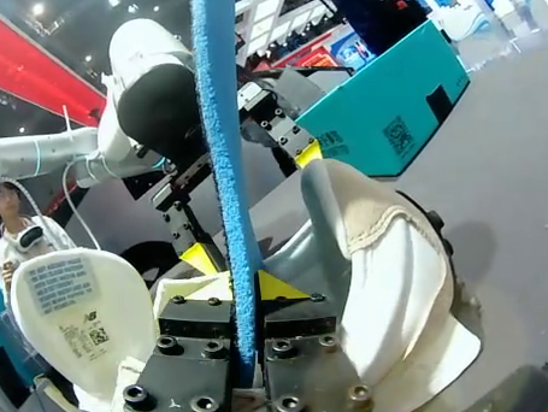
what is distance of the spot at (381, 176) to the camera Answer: 0.353 meters or so.
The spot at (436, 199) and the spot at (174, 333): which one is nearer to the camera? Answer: It's the spot at (174, 333).
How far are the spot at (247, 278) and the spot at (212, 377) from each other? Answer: About 0.033 meters, straight-line.
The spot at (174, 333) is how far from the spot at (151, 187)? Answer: Roughly 2.650 meters.
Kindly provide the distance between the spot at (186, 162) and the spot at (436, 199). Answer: 0.235 meters or so.
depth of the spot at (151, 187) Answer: Estimated at 2.410 meters.
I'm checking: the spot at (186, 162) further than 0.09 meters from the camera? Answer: Yes
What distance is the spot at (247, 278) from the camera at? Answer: 0.079 meters.
